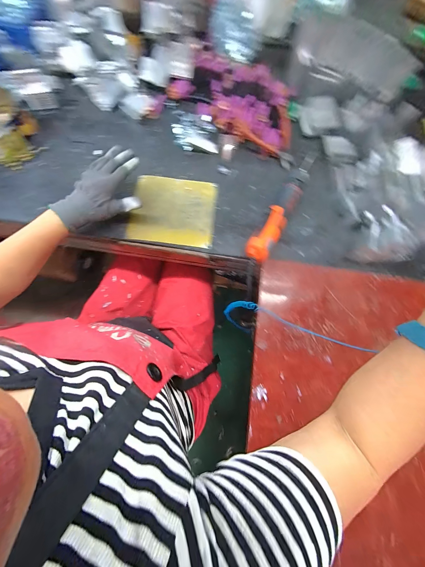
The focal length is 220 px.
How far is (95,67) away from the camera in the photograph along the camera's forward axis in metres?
0.503

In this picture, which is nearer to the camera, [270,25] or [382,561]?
[382,561]

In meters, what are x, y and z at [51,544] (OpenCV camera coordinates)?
(-0.085, 0.137, 0.113)

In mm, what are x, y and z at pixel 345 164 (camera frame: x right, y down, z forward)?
(302, -271, 490)

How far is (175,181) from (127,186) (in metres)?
0.107

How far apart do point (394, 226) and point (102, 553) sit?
545mm

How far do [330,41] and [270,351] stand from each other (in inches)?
29.14

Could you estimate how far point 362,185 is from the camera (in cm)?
46.1

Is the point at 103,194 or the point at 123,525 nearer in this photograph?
the point at 123,525

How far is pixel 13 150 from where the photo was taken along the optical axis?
46.9 cm

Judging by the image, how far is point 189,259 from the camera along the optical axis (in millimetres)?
486

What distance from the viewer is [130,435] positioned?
0.177 m

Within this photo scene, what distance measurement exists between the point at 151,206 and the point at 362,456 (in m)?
0.502

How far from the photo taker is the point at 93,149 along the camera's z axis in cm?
49.3

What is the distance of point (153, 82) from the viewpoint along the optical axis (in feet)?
1.726

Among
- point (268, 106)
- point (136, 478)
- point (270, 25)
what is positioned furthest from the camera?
point (270, 25)

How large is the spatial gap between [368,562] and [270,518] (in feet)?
1.159

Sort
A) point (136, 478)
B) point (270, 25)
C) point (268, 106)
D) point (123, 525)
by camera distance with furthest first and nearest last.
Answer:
point (270, 25) → point (268, 106) → point (136, 478) → point (123, 525)

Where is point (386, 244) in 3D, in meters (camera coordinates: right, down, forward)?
(0.321, -0.071, 0.397)

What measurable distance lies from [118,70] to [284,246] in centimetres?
56.8

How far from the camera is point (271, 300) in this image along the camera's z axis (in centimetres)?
40.6

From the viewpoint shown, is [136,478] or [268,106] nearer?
[136,478]

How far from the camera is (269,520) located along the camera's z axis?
147 mm
